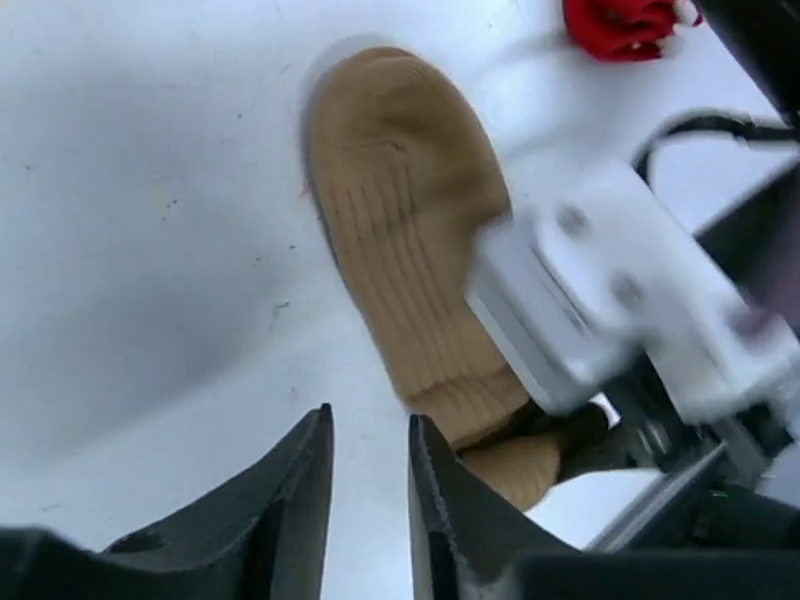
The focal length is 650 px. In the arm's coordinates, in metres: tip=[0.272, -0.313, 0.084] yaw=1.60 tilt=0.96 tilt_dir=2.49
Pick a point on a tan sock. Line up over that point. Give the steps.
Tan sock: pixel (407, 180)
Spot straight below the gripper: (224, 371)
Error right in the picture ~ 0.069 m
Error up in the picture ~ 0.060 m
Picture right, in the arm's axes = (cos(yaw), sin(yaw)) = (cos(1.60), sin(1.60)) = (-0.029, 1.000)
Picture up, in the arm's axes = (-sin(yaw), cos(yaw)) = (-1.000, -0.029)
Move = error right * picture right + error up * picture up = 0.069 * (-0.029, 1.000) + 0.060 * (-1.000, -0.029) = (-0.062, 0.067) m
New position = tip + move = (0.272, -0.313) + (-0.062, 0.067) = (0.210, -0.246) m
Length of the move = sqrt((-0.062)**2 + 0.067**2) = 0.091 m
Lined up before moving (within 0.02 m)? 0.091 >= 0.02, so no
